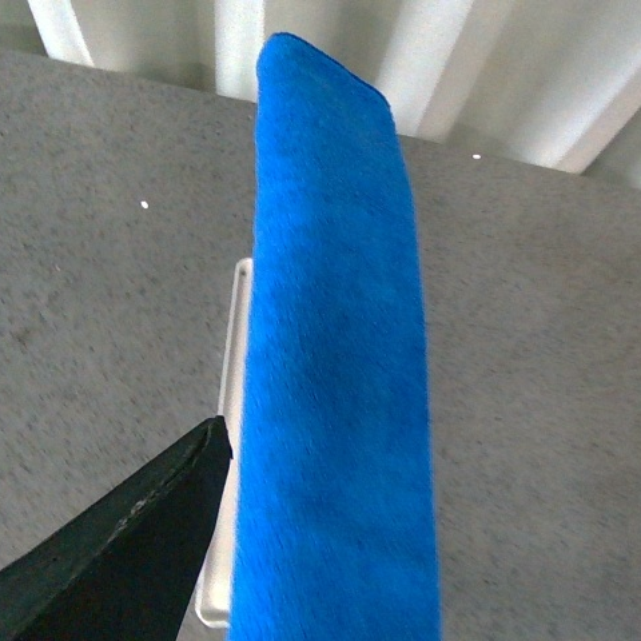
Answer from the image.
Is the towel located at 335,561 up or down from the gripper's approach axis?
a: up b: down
b
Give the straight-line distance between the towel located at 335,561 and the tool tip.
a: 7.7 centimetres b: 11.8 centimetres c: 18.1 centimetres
b
